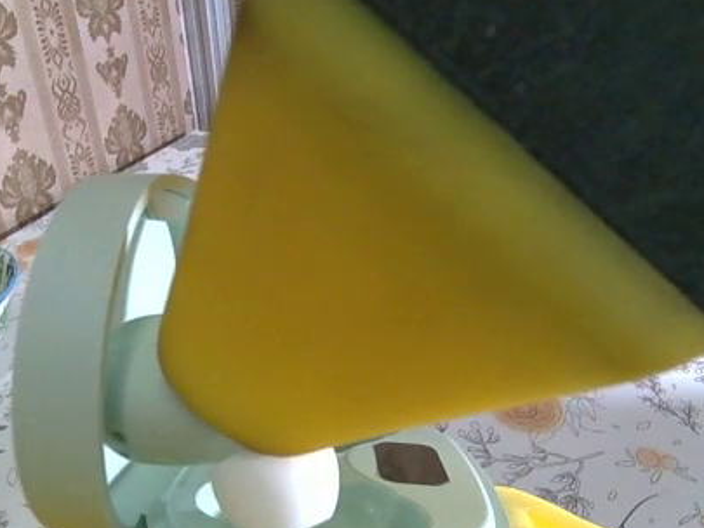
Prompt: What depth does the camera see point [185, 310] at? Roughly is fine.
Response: 2 in

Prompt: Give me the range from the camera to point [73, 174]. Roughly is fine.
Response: 26 in

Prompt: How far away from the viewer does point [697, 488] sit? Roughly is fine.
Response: 13 in

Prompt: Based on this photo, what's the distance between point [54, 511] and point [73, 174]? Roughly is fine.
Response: 26 in

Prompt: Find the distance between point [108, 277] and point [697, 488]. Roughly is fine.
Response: 14 in

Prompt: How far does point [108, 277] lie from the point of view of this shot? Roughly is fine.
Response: 2 in

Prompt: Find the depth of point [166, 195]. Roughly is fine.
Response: 3 in

